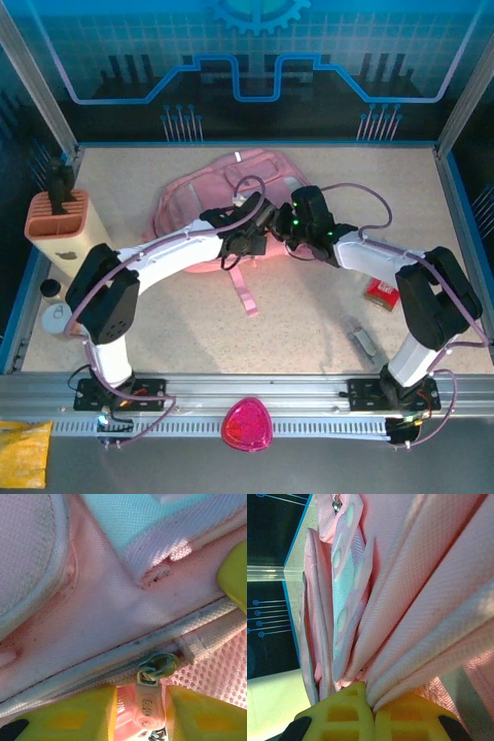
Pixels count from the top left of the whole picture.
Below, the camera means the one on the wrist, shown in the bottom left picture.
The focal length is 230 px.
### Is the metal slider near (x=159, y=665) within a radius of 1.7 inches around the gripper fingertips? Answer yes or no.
Yes.

